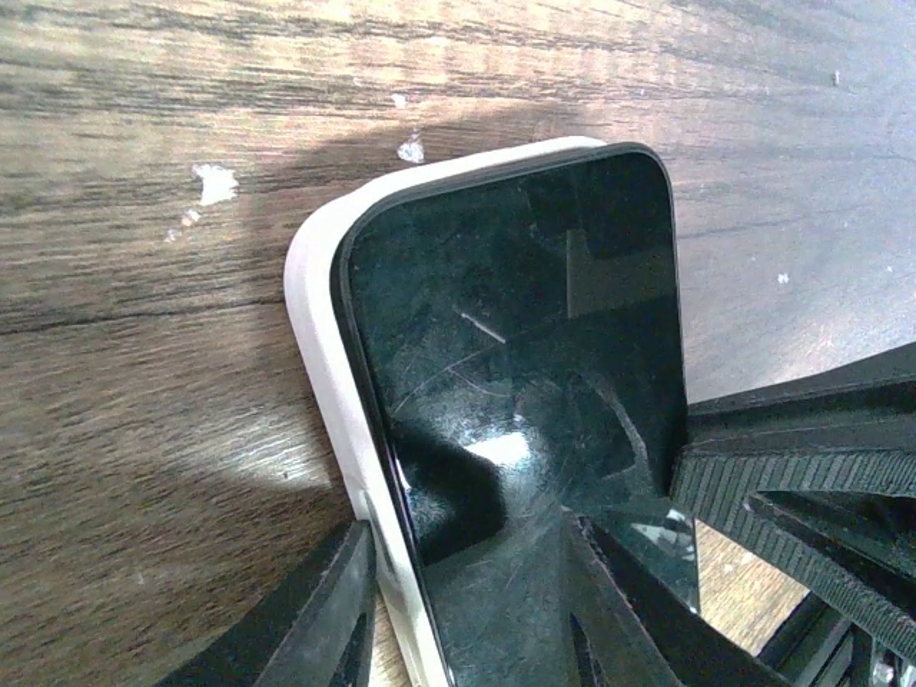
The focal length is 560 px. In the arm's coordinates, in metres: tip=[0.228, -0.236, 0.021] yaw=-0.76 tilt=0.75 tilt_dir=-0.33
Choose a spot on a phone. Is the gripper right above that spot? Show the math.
Phone: pixel (481, 301)
Going straight down, the gripper lands at: (467, 552)
Error right in the image: about 0.001 m
Error up in the image: about 0.042 m
Image right, in the arm's axes = (cos(yaw), sin(yaw)) = (cos(-0.76), sin(-0.76)) = (0.725, -0.689)
Image up, in the arm's axes = (-sin(yaw), cos(yaw)) = (0.689, 0.725)
Move = error right * image right + error up * image up = 0.001 * (0.725, -0.689) + 0.042 * (0.689, 0.725) = (0.030, 0.030) m
New position = tip + move = (0.228, -0.236) + (0.030, 0.030) = (0.258, -0.206) m
Length of the move = sqrt(0.030^2 + 0.030^2) = 0.042 m
Lined up (within 0.02 m)? 0.042 >= 0.02, so no
